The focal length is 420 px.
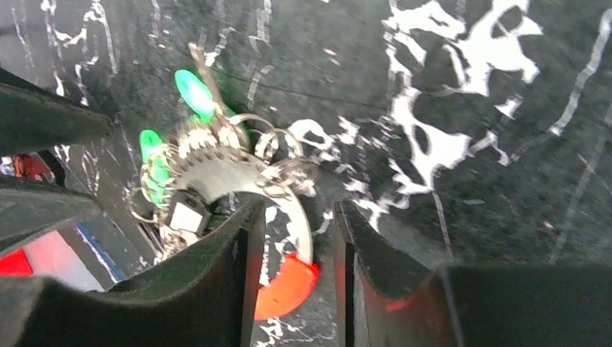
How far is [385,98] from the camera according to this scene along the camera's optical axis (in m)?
0.137

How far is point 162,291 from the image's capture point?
0.070 metres

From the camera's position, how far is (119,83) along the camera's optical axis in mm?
244

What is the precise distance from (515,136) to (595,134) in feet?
0.062

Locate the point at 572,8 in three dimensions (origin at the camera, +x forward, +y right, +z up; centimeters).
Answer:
(9.4, 6.2, 3.9)

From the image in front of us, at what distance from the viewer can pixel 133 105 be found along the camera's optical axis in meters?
0.243

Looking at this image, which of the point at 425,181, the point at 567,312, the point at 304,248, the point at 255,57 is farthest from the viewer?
the point at 304,248

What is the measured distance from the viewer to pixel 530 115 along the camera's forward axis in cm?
11.0

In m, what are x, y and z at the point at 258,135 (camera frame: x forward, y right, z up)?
(0.183, -0.020, 0.016)

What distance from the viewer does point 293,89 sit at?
0.526 ft

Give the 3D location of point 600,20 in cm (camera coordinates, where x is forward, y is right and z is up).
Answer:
(9.2, 6.7, 3.5)

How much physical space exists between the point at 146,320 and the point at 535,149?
0.105 m

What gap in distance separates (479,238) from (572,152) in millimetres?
41

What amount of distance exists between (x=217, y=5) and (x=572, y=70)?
0.129 meters

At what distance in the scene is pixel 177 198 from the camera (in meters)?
0.225

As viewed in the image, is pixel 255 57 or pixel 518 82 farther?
pixel 255 57

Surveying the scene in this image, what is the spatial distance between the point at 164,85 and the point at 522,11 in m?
0.169

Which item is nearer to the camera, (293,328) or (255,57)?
(255,57)

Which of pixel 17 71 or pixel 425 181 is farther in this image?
pixel 17 71

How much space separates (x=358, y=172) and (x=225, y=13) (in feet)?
0.271

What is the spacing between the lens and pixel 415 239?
152 millimetres

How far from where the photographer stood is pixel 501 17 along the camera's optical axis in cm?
10.5

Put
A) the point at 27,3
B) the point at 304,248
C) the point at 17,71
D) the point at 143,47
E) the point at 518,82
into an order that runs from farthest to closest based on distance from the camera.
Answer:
the point at 17,71 > the point at 27,3 > the point at 143,47 > the point at 304,248 > the point at 518,82
